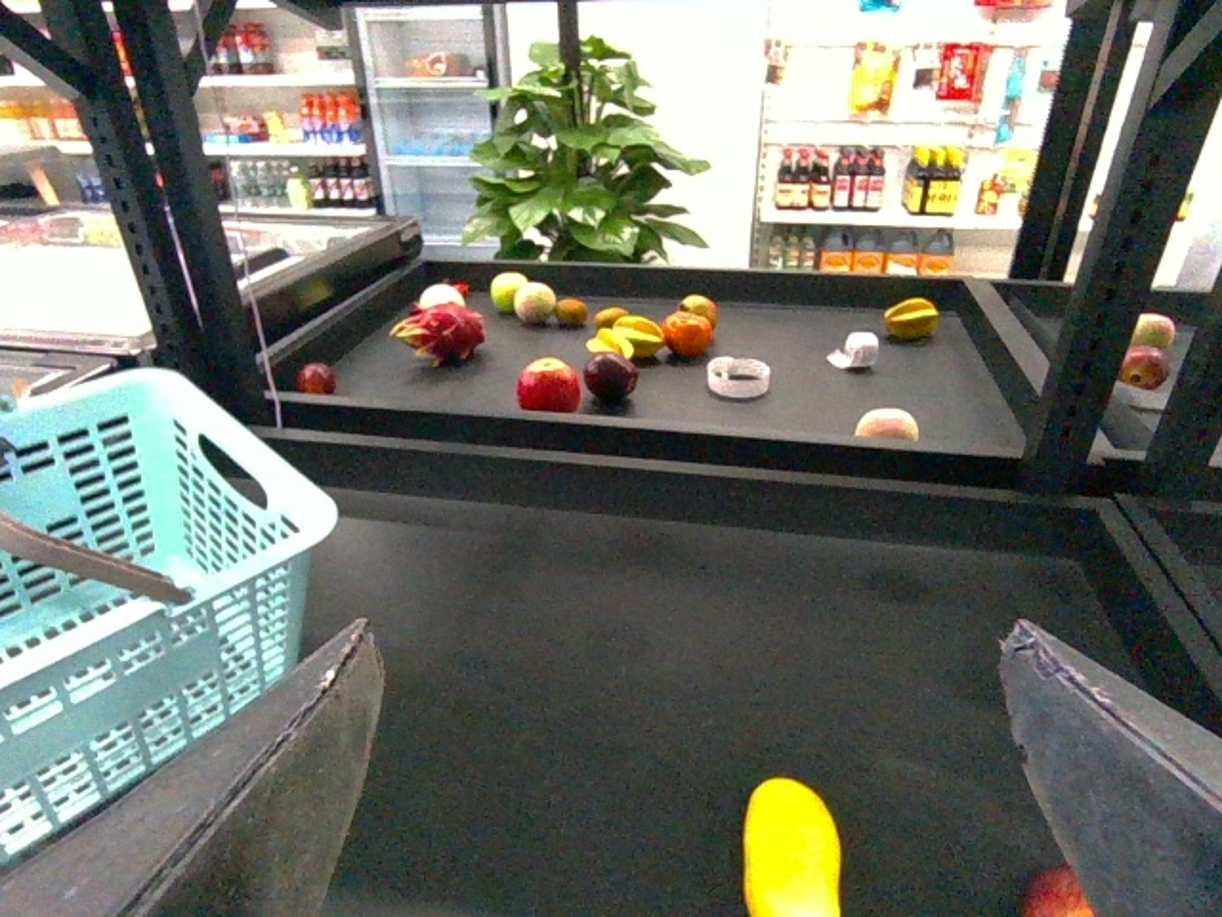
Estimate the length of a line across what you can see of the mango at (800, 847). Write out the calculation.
True size ≈ 6.5 cm
Opposite edges: (743, 847), (841, 847)
Size in the image = 841 − 743 = 98 px
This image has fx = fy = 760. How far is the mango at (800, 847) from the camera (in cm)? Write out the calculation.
Depth = focal length × true size ÷ size in the image = 760 × 6.5 ÷ 98 = 50.4 cm
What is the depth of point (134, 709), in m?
0.45
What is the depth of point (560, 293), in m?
1.58
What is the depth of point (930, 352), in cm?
127.1
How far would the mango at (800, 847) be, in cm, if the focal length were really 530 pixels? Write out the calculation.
Depth = focal length × true size ÷ size in the image = 530 × 6.5 ÷ 98 = 35.2 cm
